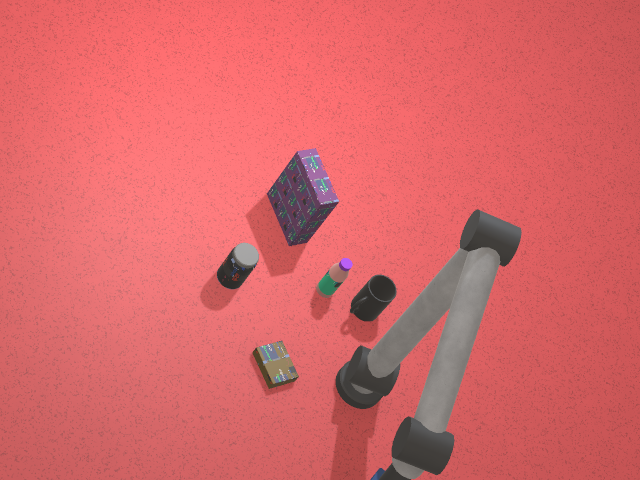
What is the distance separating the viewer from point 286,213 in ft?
14.684

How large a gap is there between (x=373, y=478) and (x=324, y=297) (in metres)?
0.738

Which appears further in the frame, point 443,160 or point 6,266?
point 443,160

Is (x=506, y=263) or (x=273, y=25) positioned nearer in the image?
(x=506, y=263)

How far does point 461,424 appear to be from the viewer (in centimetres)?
443.2

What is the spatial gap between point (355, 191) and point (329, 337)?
0.447 metres

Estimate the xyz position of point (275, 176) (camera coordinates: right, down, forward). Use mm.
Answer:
(-113, -161, 4583)

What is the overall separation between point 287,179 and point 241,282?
0.293 meters

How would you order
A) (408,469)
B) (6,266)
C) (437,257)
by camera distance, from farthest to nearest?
(437,257) → (6,266) → (408,469)

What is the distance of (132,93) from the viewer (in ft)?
14.883

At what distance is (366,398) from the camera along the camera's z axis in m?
4.319

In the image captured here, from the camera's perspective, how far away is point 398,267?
4594 mm

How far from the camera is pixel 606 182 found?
502.2 cm

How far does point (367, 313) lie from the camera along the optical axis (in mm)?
4439

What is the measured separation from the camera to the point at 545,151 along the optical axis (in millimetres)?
4990

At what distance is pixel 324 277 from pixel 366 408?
338 millimetres

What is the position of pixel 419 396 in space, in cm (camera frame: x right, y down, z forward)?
(24.3, 38.2, 442.4)
